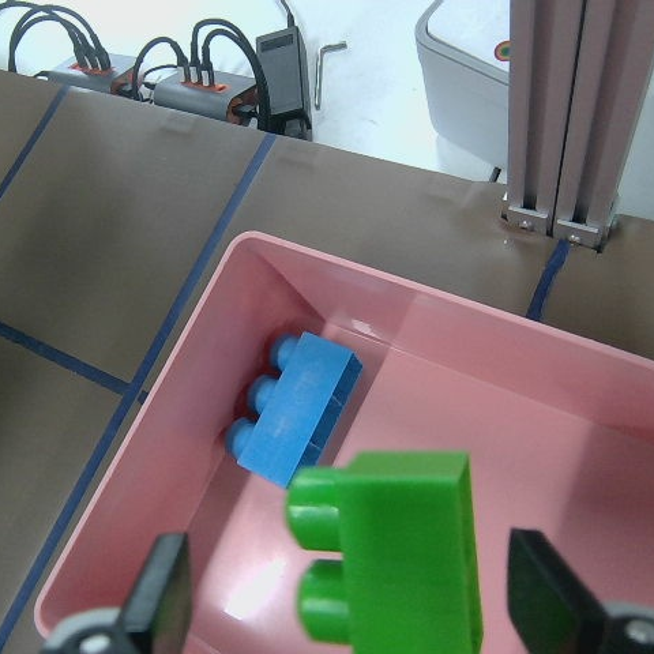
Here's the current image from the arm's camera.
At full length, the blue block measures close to 9.3 centimeters.
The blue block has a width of 5.9 centimeters.
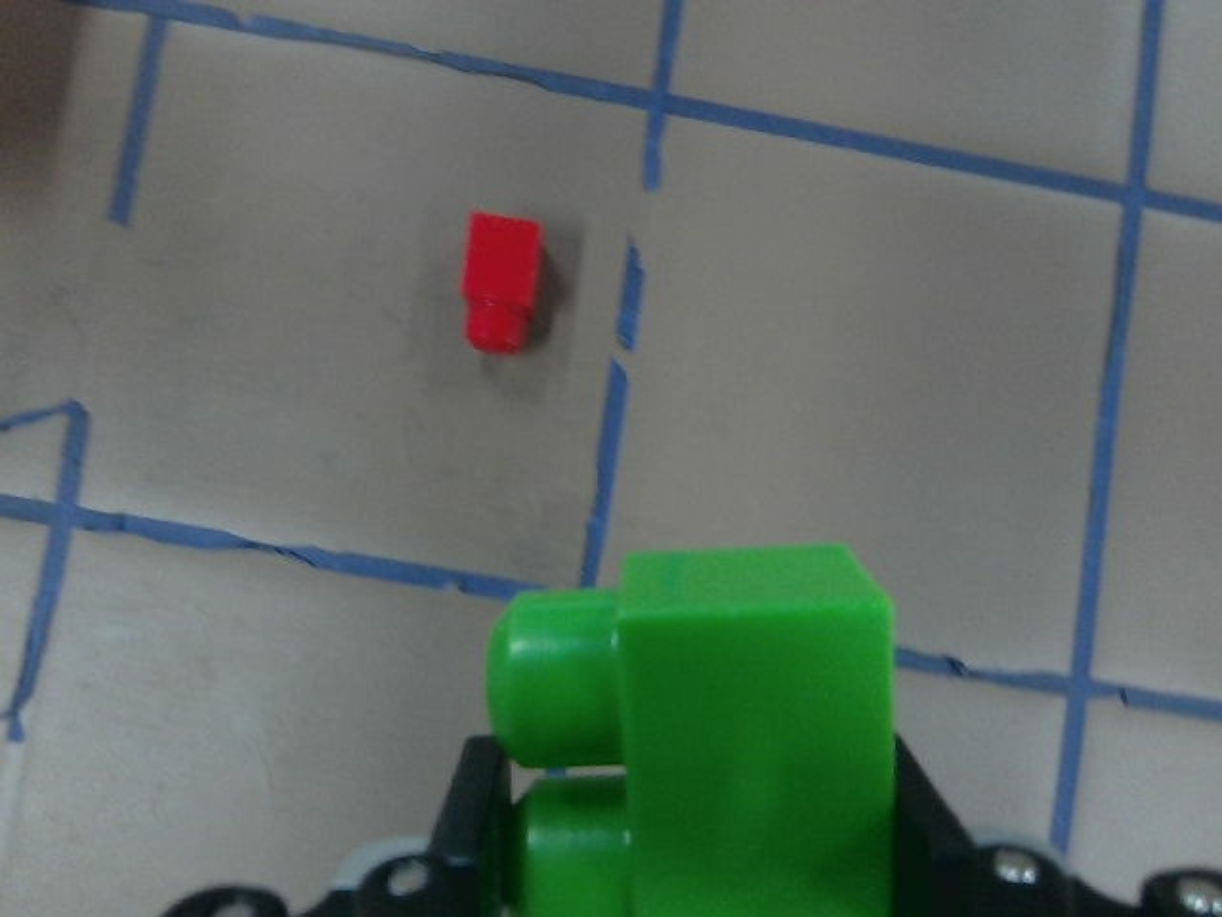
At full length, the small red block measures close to 5.9 centimeters.
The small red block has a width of 3.1 centimeters.
